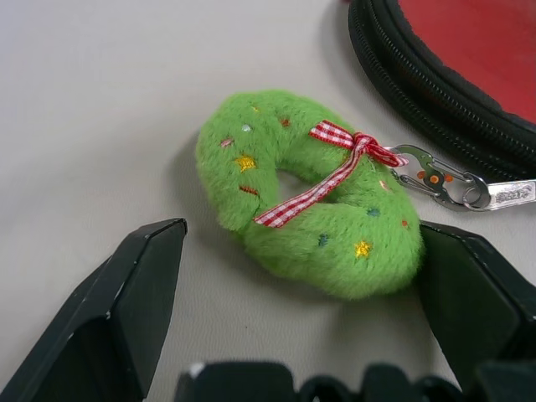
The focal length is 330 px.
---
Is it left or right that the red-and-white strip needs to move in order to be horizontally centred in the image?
Left.
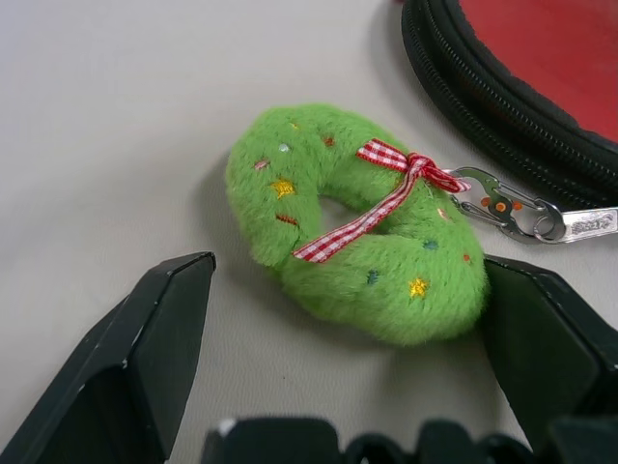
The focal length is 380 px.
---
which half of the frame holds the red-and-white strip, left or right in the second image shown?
Right.
